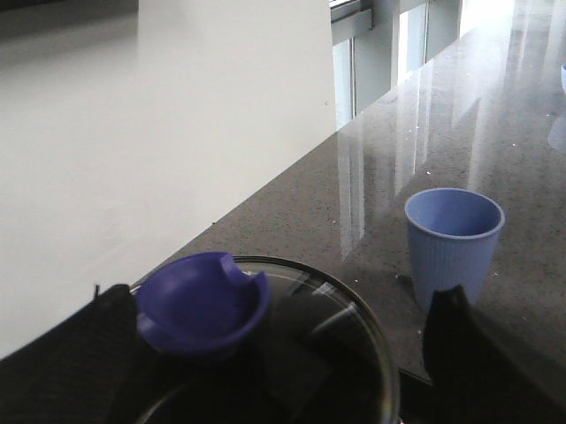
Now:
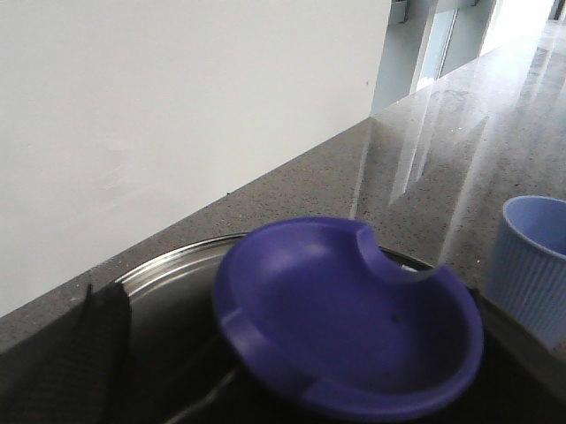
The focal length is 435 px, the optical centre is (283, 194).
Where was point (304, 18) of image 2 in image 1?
[250, 70]
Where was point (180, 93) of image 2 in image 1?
[154, 155]
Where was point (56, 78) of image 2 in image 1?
[56, 168]
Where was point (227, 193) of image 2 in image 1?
[213, 223]
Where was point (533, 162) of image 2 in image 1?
[481, 148]
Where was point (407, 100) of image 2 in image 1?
[372, 108]
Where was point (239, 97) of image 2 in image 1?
[205, 146]
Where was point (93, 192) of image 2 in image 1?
[99, 244]
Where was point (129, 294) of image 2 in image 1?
on the gripper
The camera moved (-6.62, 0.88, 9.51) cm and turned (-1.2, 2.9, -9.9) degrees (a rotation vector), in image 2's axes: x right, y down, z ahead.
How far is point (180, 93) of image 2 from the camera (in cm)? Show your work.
Match in image 1: (154, 155)
Lens distortion: small
Corrected for the turn = (154, 155) rotated by (1.2, -2.9, 9.9) degrees = (139, 121)
Disparity in x = 139 − 180 = -41 px
Pixels from centre = 139 − 283 = -144 px
Depth = (focal length × move right − pixels from centre × move ahead) ÷ disparity = (435 × (-6.62) − (-144) × 9.51) ÷ (-41) = (-2879.7 − (-1369.44)) ÷ (-41) = -1510.26 ÷ (-41) = 36.8 cm
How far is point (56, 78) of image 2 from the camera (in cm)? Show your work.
Match in image 1: (56, 168)
Lens distortion: small
Corrected for the turn = (56, 168) rotated by (1.2, -2.9, 9.9) degrees = (36, 116)
Disparity in y = 116 − 78 = 38 px
Pixels from centre = 116 − 194 = -78 px
Depth = (focal length × move down − pixels from centre × move ahead) ÷ disparity = (435 × 0.88 − (-78) × 9.51) ÷ 38 = (382.8 − (-741.78)) ÷ 38 = 1124.58 ÷ 38 = 29.6 cm
